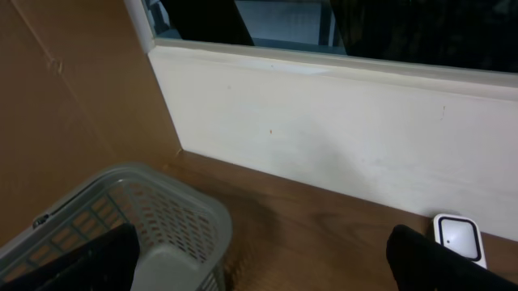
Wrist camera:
Q: Give the distance from the end effector fingertips to the grey plastic basket at pixel column 180, row 219. In inches, please.
A: 17.7 inches.
